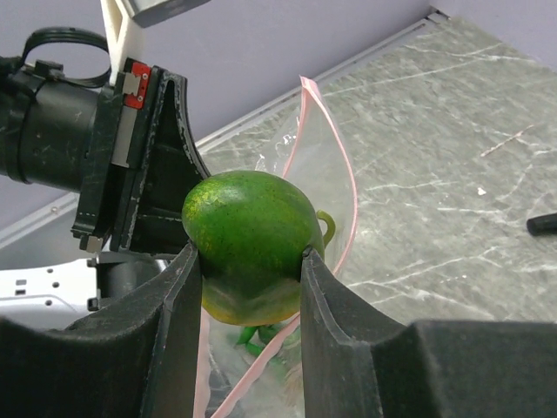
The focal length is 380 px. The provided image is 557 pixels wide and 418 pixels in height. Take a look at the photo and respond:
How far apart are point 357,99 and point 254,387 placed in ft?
1.617

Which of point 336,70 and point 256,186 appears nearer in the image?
point 256,186

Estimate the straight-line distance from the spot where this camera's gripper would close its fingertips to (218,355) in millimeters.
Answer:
376

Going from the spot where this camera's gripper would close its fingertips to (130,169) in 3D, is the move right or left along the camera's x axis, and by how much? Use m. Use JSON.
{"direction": "left", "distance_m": 0.067}

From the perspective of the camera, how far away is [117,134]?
0.183 m

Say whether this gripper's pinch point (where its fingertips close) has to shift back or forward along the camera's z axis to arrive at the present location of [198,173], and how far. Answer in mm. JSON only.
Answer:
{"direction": "forward", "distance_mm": 60}

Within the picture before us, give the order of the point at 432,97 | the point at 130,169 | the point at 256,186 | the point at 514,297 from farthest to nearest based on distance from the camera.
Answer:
1. the point at 432,97
2. the point at 514,297
3. the point at 130,169
4. the point at 256,186

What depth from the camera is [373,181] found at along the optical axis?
22.81 inches

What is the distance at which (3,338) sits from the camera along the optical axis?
0.036 m

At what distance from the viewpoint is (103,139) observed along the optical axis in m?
0.180

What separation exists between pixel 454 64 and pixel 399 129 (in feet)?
0.612

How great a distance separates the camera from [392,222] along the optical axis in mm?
541

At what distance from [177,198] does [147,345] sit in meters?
0.149

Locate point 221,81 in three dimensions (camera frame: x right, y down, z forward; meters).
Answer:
(-0.099, -0.221, 0.649)

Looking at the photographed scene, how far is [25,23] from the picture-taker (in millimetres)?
439

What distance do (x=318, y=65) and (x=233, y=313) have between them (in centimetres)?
69.2

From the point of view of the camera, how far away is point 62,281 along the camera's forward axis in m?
0.366

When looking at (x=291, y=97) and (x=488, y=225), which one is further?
(x=291, y=97)

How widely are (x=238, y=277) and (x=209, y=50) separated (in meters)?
0.549

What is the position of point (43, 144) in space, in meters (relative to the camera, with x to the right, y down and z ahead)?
(-0.118, -0.032, 0.185)

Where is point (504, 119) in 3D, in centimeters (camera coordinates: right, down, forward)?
(36.1, -14.3, 60.8)

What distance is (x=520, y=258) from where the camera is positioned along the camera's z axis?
492 mm

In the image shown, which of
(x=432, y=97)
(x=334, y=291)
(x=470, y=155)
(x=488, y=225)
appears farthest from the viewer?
(x=432, y=97)

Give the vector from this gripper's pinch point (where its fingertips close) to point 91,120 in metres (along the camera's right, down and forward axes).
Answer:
(-0.084, -0.062, 0.037)

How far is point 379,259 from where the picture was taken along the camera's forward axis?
51.6 centimetres

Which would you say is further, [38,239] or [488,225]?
[38,239]

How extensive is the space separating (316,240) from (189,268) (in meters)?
0.049
